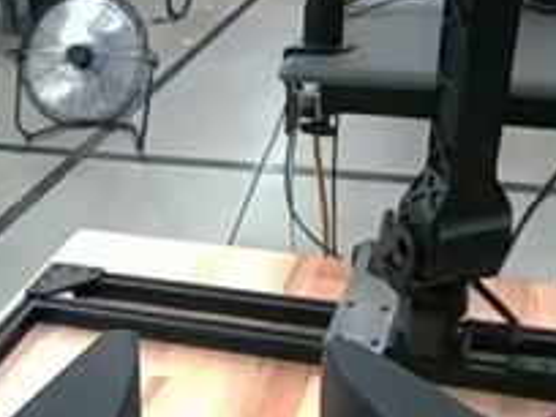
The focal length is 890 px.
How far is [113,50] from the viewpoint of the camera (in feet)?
10.835

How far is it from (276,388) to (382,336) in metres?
0.098

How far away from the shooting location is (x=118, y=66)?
330.6 centimetres

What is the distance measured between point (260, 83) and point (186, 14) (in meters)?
1.075

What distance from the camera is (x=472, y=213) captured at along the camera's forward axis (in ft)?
2.188

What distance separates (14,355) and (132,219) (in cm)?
201.3

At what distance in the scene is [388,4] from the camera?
122.8 centimetres

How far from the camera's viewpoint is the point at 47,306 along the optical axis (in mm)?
827

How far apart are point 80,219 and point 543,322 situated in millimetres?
2159

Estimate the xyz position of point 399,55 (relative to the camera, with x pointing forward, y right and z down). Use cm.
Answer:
(104.7, 13.4, -17.6)

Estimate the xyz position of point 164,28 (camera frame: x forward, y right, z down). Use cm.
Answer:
(454.9, -59.9, -93.2)

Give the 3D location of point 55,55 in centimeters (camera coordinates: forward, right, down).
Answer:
(331.5, -85.9, -58.7)

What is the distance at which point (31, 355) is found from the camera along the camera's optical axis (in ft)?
2.562

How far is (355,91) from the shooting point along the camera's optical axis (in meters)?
1.023

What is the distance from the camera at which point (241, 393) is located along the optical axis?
0.737 m

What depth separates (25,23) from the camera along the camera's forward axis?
14.598 feet

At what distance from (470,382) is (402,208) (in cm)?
16.4
